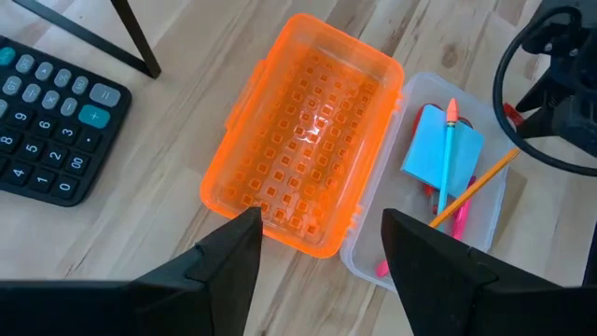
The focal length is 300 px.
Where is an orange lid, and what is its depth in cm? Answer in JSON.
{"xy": [308, 124], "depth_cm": 31.9}
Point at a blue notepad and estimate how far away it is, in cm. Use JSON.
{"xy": [423, 161], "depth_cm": 30.9}
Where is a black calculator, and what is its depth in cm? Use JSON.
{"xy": [65, 105], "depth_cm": 26.2}
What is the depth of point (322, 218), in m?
0.304
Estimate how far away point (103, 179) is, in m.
0.274
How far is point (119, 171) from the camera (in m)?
0.278
